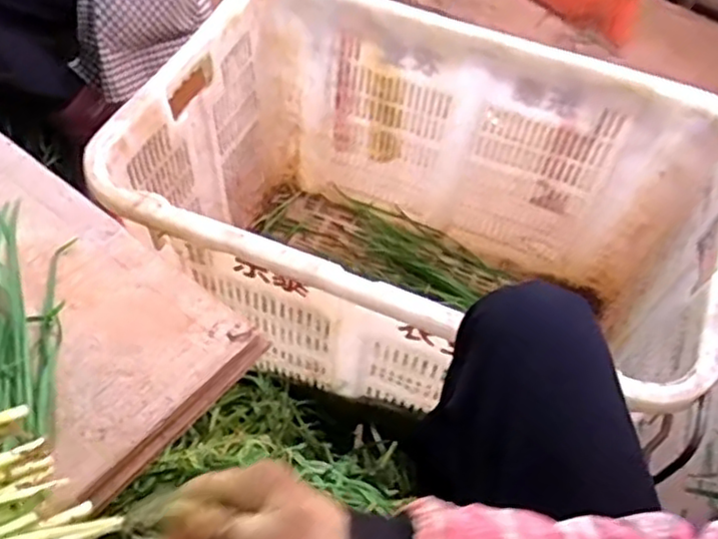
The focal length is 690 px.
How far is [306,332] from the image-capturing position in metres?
0.78

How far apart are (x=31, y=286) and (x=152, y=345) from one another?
0.12m

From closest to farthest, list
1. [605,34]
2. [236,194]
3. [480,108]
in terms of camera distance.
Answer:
[480,108]
[236,194]
[605,34]

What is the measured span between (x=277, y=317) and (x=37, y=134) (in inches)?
23.15

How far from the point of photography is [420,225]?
1.15 m

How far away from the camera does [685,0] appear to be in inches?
62.74

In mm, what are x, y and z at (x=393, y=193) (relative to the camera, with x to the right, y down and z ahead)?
(53, -120, 1142)

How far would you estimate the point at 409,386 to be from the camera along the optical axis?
0.78m

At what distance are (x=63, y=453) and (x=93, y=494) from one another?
4.0 cm

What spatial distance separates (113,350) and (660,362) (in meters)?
0.55

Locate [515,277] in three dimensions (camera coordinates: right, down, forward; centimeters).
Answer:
(24.7, 1.5, 111.5)

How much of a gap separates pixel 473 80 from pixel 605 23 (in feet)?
2.42

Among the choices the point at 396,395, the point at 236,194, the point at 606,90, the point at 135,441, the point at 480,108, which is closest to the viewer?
the point at 135,441

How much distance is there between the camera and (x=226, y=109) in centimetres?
97.7

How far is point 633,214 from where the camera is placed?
100.2 centimetres

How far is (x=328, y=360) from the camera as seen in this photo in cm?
80.4

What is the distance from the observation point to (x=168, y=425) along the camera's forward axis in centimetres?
51.9

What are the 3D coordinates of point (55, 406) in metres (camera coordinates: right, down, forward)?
(-0.232, 0.104, 0.505)

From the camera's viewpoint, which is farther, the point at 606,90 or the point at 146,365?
the point at 606,90

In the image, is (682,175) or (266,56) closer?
(682,175)

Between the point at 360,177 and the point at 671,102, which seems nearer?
the point at 671,102

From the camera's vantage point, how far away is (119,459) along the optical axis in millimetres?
486

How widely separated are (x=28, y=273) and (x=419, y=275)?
2.050 ft
